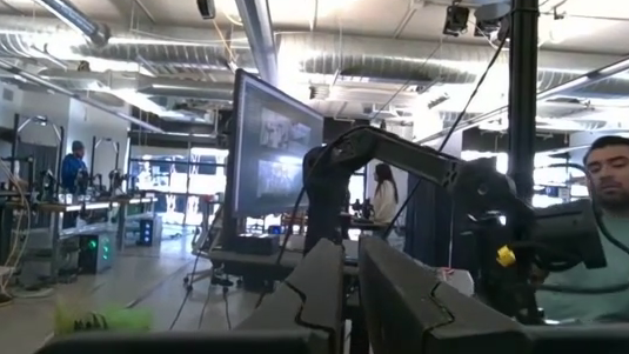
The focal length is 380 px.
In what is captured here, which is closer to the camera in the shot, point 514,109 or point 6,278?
point 514,109

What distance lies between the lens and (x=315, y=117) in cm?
161.6

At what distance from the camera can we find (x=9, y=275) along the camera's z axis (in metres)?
3.736

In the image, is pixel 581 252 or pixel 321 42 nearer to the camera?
pixel 581 252

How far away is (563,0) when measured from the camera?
3.102 meters

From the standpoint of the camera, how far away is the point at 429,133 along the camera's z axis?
518.8cm

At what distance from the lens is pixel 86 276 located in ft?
13.621

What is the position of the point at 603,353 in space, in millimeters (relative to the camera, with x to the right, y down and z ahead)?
(26, 16, 34)

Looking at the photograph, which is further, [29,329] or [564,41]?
[564,41]

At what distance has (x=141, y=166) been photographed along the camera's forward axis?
5266 mm

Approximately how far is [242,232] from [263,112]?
0.382m

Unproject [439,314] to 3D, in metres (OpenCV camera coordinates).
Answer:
(0.020, 0.022, 0.061)

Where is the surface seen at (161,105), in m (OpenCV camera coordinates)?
(-2.179, -1.022, 5.390)

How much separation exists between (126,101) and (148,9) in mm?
1914

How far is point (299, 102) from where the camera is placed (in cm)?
145.5

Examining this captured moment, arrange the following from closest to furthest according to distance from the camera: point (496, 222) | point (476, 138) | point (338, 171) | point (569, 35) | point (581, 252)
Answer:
1. point (581, 252)
2. point (496, 222)
3. point (338, 171)
4. point (569, 35)
5. point (476, 138)

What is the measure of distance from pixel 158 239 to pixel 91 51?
2.518 m

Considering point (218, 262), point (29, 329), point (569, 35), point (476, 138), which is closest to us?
point (218, 262)

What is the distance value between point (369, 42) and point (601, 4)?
6.446 ft

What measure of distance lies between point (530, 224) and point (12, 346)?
3366mm

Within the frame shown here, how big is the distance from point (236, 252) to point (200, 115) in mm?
4637

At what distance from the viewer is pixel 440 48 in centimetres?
390.7

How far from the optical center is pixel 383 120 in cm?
531.1
